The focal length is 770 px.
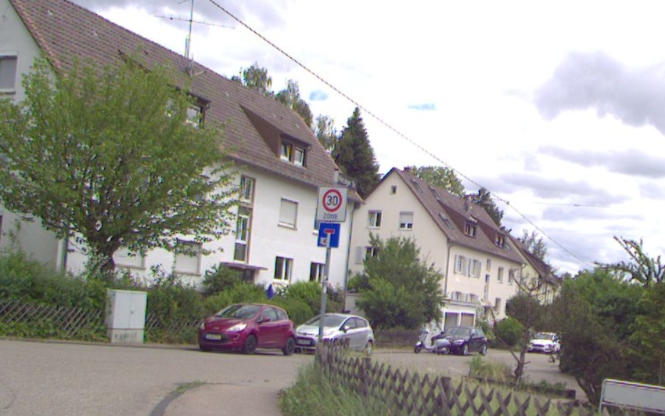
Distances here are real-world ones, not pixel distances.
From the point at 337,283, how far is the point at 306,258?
142 inches

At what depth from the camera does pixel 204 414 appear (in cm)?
903

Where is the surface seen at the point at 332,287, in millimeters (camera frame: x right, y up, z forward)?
(18, -4136, 41686)

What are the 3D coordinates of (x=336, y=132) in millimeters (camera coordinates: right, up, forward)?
(566, 6427, 71160)

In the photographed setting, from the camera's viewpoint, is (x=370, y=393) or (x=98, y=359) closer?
(x=370, y=393)

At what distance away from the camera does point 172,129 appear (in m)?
22.8

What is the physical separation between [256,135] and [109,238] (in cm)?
1631

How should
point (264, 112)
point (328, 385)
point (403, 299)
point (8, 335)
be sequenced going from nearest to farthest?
point (328, 385) < point (8, 335) < point (403, 299) < point (264, 112)

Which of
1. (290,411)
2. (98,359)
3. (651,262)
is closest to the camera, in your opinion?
(290,411)

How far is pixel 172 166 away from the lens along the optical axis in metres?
22.3

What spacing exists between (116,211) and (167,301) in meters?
2.89

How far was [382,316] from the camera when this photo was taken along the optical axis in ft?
130

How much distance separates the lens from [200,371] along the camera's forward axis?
15.7m

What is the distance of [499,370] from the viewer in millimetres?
20723

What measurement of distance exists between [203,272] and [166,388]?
2236 centimetres

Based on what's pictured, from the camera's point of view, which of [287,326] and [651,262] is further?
[651,262]

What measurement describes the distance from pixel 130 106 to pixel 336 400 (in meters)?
18.7

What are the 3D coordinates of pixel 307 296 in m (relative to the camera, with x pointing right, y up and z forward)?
(-1.11, -3.78, 34.60)

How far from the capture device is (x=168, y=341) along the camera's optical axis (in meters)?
23.2

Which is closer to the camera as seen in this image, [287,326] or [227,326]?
[227,326]

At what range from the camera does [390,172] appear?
60.5 metres

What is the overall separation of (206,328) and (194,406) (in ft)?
42.0

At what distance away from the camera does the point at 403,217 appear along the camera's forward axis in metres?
59.8
